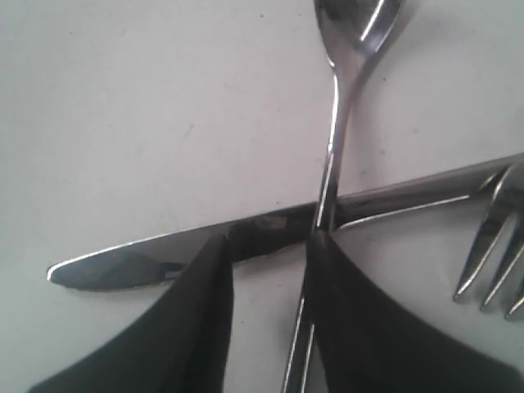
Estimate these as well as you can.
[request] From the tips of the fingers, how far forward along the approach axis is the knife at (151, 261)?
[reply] 1.2 cm
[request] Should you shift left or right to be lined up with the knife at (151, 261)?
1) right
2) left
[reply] 2) left
